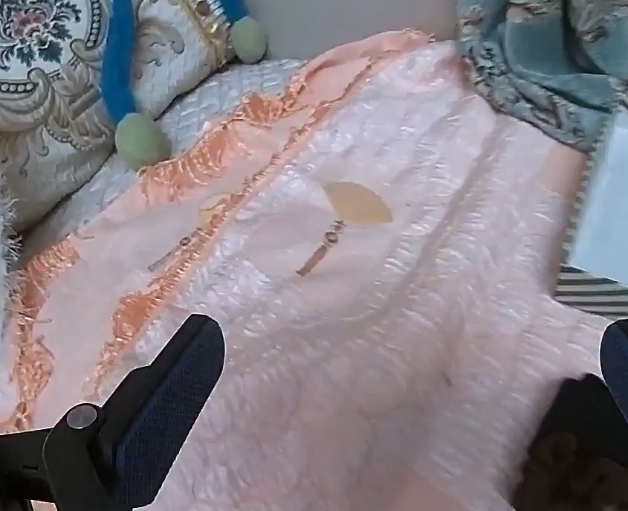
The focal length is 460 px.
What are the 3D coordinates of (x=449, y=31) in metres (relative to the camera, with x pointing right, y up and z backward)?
(0.167, 0.288, -0.521)

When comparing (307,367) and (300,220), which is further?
(300,220)

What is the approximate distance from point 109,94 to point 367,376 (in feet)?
1.544

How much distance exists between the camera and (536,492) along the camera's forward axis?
0.541ft

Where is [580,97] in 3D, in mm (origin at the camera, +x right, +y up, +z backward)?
(258, 154, -374)

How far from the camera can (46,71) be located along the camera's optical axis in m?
0.458

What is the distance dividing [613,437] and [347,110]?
0.370 metres

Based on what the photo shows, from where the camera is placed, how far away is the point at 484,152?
0.364 m

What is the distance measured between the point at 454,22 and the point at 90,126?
0.477 meters

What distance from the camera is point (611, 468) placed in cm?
15.0

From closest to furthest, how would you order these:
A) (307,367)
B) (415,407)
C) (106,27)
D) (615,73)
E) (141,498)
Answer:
(141,498), (415,407), (307,367), (615,73), (106,27)

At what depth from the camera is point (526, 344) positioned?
0.792 feet

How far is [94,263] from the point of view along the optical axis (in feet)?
1.287

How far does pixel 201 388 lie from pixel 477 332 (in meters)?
0.196

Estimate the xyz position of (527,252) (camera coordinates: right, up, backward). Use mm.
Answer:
(144, 0, -288)

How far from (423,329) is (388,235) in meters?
0.109

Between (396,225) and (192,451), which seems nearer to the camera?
(192,451)

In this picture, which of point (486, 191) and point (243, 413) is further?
point (486, 191)

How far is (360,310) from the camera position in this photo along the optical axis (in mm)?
289

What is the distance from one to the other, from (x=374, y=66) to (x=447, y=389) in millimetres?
384

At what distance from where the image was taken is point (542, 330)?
244 mm

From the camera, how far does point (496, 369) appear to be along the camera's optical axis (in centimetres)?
23.6

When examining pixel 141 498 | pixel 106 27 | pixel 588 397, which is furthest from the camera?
pixel 106 27
